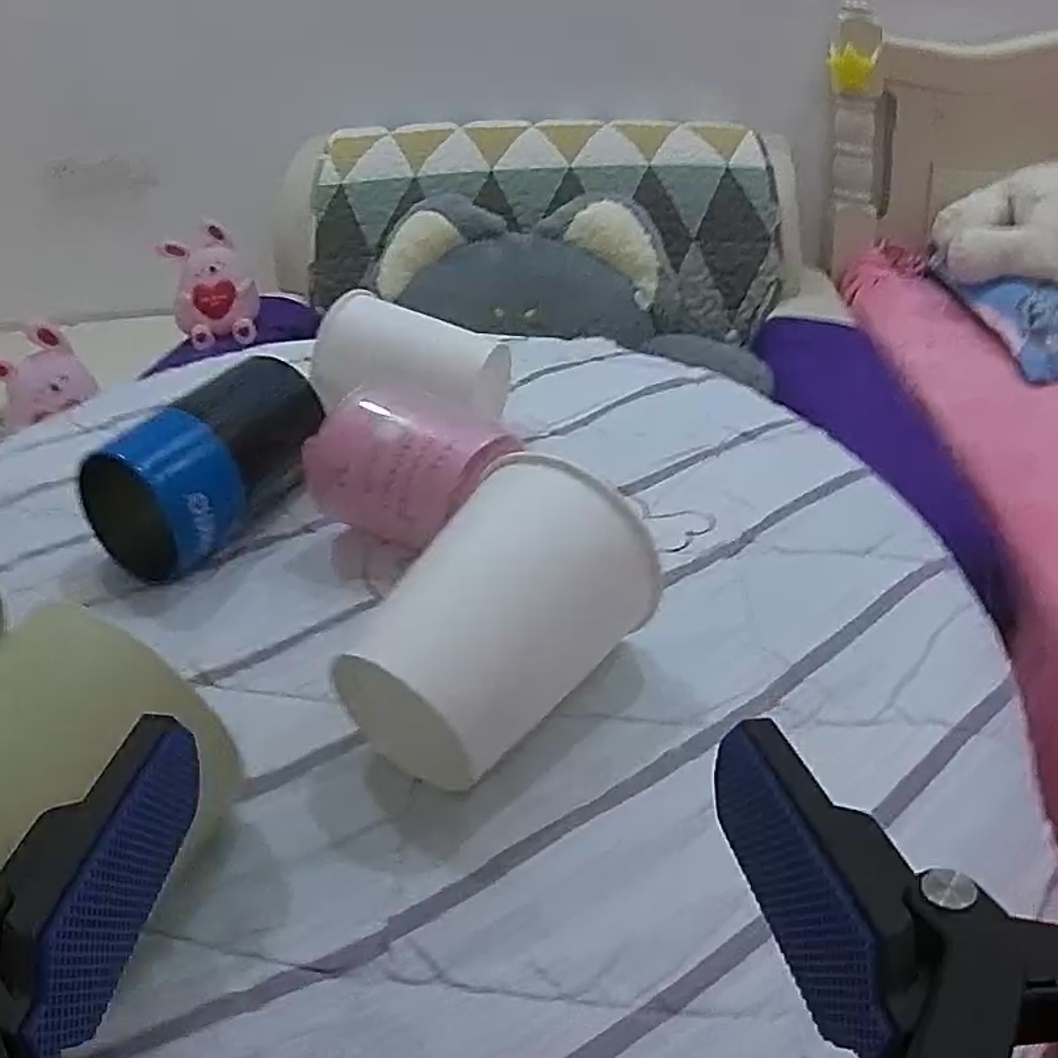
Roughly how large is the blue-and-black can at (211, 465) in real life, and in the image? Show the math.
True span ≈ 12.0 cm
Endpoints: (97, 539), (318, 397)
Apparent span = √((318 - 97)² + (539 - 397)²) = 263 px
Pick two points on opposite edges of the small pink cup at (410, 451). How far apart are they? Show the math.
True span ≈ 5.8 cm
Endpoints: (377, 535), (432, 398)
Apparent span = √((432 - 377)² + (535 - 398)²) = 148 px
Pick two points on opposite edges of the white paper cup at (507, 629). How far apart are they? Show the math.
True span ≈ 5.9 cm
Endpoints: (420, 555), (576, 687)
Apparent span = √((576 - 420)² + (687 - 555)²) = 204 px
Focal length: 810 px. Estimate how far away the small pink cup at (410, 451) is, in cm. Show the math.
Depth = focal length · true span / apparent span = 810 · 5.8 / 148 = 31.7 cm
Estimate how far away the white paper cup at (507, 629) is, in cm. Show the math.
Depth = focal length · true span / apparent span = 810 · 5.9 / 204 = 23.4 cm
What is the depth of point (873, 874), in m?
0.07
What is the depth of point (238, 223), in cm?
132.9
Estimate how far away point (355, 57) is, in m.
1.13
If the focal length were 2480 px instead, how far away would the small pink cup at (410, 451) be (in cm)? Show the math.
Depth = focal length · true span / apparent span = 2480 · 5.8 / 148 = 97.2 cm
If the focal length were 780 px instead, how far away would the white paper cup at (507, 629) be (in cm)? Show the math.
Depth = focal length · true span / apparent span = 780 · 5.9 / 204 = 22.6 cm
